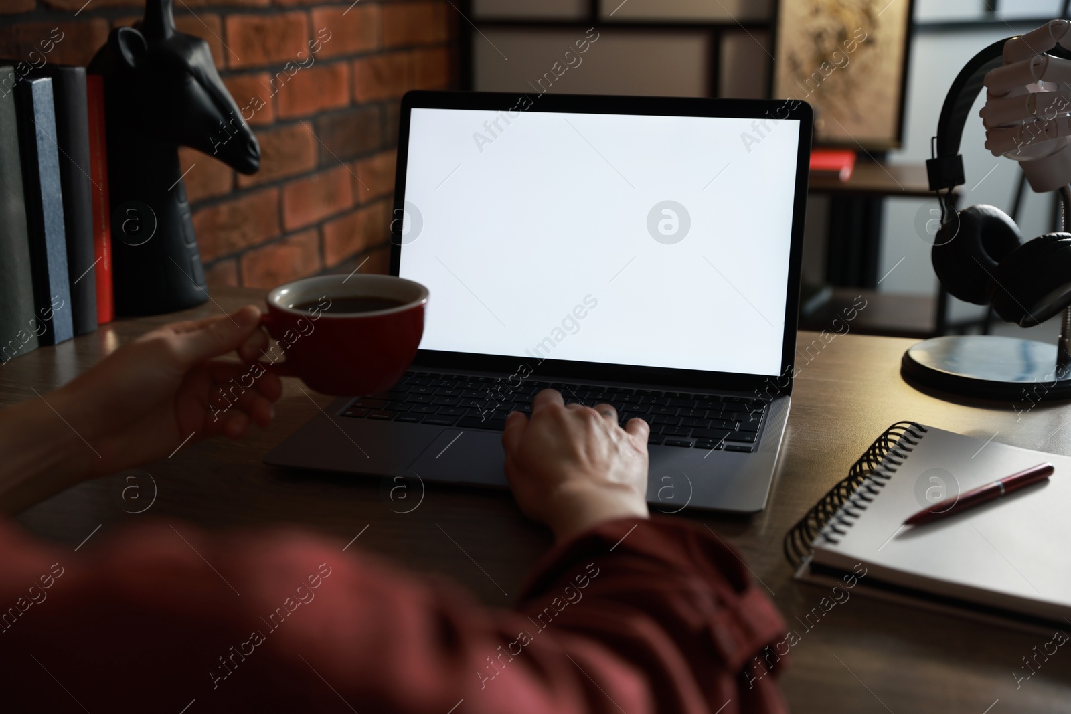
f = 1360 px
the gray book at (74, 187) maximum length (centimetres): 20.9
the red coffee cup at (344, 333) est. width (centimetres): 8.9
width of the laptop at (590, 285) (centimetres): 31.0
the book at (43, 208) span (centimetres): 20.2
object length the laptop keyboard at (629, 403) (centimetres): 27.6
